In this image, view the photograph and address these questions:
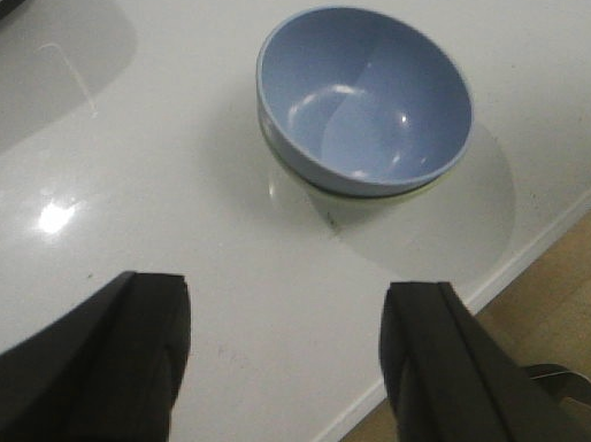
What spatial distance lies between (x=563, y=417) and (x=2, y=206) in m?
0.391

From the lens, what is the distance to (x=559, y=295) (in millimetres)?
1204

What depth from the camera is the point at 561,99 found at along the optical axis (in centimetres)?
40.9

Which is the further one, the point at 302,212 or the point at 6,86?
the point at 6,86

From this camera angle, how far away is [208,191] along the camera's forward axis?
38.9cm

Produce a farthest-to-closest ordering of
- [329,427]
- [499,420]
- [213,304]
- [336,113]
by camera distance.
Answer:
1. [336,113]
2. [213,304]
3. [329,427]
4. [499,420]

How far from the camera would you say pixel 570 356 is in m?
1.153

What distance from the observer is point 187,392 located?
0.343m

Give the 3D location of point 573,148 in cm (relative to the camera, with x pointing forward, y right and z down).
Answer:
(39.5, 19.4, -5.1)

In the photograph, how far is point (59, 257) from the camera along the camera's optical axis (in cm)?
37.3

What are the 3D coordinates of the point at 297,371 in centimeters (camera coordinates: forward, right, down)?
(34.6, 0.1, 9.0)

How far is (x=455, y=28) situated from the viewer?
17.09 inches

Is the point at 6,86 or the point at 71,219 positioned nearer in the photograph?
the point at 71,219

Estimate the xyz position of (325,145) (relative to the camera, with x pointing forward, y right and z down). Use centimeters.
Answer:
(37.9, 2.1, -5.1)

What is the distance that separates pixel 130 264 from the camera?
37.1cm

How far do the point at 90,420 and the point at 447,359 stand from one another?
53 mm

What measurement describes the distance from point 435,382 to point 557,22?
1.414 ft

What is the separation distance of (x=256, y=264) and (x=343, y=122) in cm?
11.4

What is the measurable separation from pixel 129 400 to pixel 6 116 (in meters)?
0.395

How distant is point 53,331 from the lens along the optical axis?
0.091 metres

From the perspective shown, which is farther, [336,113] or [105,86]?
[105,86]

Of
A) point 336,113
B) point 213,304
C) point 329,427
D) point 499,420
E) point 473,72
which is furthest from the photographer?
point 473,72
